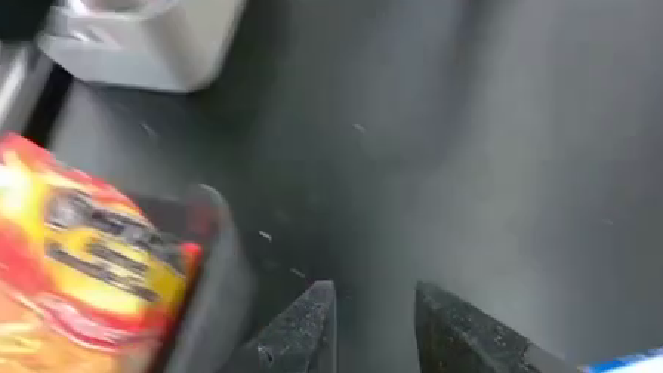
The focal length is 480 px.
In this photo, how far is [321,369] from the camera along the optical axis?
75 millimetres

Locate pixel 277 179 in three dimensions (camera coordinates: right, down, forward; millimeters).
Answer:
(-35, -4, 311)

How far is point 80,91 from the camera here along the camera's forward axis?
0.369 m

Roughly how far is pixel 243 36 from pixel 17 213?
225 mm

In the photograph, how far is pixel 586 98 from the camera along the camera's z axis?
0.310 m

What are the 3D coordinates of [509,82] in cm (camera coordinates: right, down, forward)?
(11.8, -6.9, 32.3)

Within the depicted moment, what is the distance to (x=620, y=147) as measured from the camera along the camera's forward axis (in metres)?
0.292

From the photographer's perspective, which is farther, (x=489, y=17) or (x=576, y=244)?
(x=489, y=17)

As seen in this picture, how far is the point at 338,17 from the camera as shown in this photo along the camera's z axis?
14.51 inches

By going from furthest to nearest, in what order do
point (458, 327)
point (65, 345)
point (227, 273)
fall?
point (227, 273) > point (65, 345) > point (458, 327)

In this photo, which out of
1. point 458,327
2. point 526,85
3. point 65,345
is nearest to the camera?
point 458,327

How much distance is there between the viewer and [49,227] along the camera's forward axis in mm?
200

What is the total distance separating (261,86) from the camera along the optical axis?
348 mm

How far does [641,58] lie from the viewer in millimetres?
318

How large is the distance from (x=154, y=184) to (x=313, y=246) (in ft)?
0.390

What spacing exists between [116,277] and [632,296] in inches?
10.39

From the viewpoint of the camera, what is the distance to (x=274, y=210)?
30.1cm

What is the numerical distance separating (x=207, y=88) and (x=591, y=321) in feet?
0.947

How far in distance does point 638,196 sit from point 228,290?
244mm

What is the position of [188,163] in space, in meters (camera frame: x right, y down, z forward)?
(-0.097, -0.015, 0.326)

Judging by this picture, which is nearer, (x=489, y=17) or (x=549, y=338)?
(x=549, y=338)

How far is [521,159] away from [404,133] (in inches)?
2.91

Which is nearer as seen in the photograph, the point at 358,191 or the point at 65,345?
the point at 65,345
